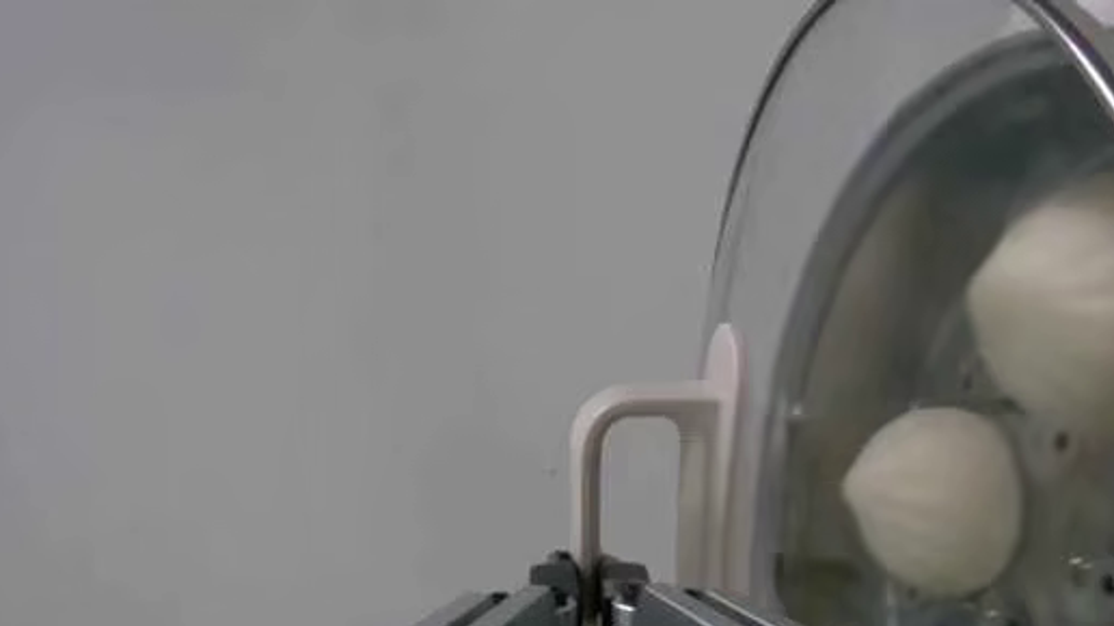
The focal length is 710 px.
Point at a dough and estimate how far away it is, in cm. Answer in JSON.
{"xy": [933, 486], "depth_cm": 26.9}
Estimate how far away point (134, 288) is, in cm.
53.5
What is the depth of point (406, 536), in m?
0.564
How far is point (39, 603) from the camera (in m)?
0.568
